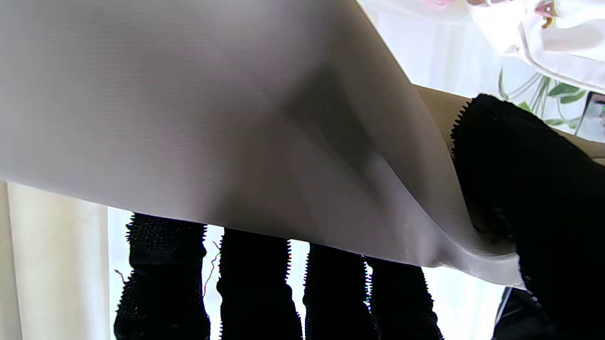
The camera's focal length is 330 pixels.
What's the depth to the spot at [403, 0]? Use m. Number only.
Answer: 0.522
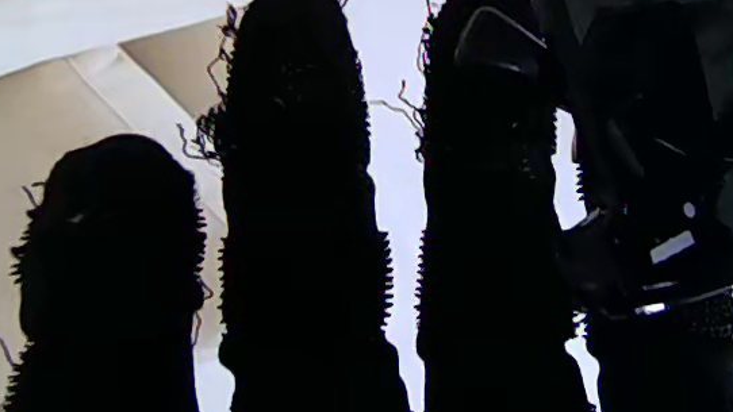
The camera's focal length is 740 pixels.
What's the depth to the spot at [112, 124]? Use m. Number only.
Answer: 0.501
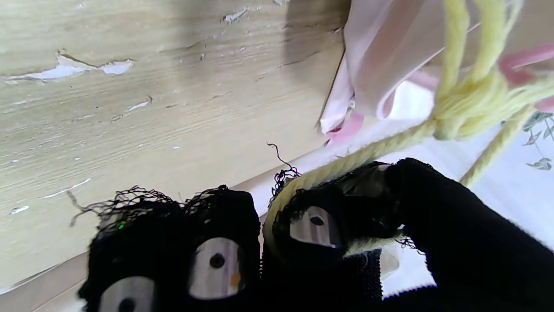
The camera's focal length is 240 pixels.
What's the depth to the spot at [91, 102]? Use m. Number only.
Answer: 0.138
